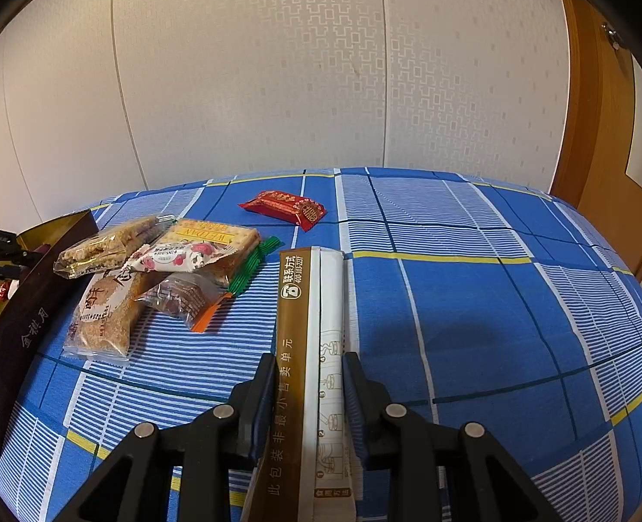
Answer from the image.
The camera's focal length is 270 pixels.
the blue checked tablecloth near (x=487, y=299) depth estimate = 15 cm.
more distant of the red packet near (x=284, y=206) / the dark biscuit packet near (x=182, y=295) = The red packet.
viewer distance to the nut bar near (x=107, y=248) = 15 cm.
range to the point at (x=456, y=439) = 6 cm.
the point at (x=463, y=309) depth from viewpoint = 15 cm.
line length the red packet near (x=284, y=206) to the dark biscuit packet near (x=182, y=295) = 12 cm.
